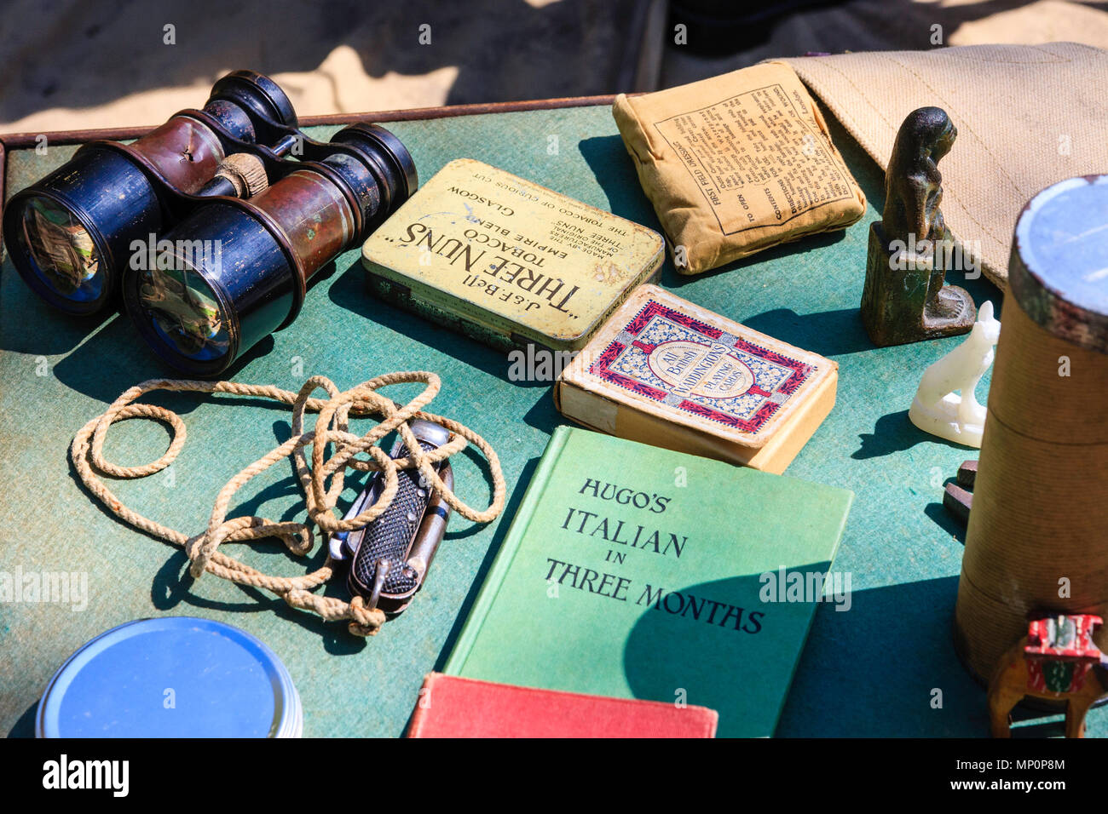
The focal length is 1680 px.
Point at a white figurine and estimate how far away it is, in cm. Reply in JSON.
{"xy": [959, 379], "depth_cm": 63.8}
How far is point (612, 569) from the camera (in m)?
0.598
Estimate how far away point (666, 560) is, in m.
0.599
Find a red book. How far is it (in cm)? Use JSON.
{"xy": [545, 714], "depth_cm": 54.8}
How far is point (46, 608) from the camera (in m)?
0.607
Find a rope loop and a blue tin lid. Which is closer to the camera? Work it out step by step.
Rope loop: pixel (306, 478), depth ≈ 62.5 cm
Blue tin lid: pixel (170, 685), depth ≈ 55.4 cm
Compare the depths: 55.4 < 62.5
Answer: blue tin lid
